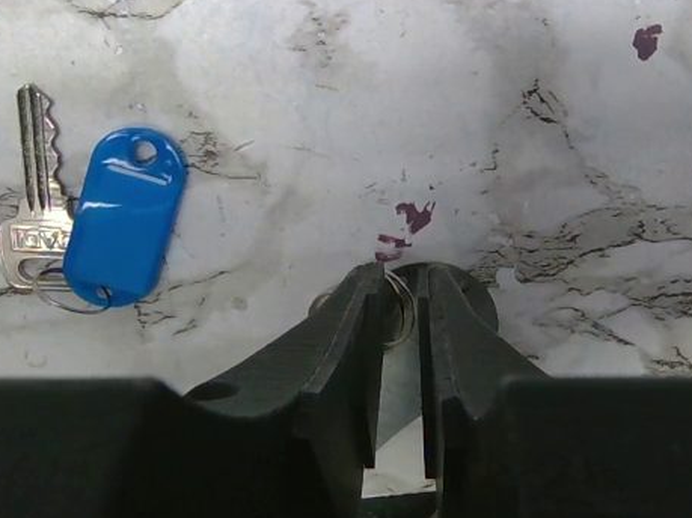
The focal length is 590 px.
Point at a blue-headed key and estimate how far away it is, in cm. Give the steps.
Location: (133, 187)
Edge pixels: (101, 304), (148, 130)
Span in the image = sqrt((148 - 101)^2 + (304 - 130)^2) = 180 px
Actual span ≈ 4.8 cm
Distance from the camera = focal length * actual span / span in the image = 590 * 4.8 / 180 = 15.7 cm
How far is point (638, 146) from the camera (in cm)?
16.8
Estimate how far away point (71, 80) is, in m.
0.143
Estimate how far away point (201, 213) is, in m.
0.156
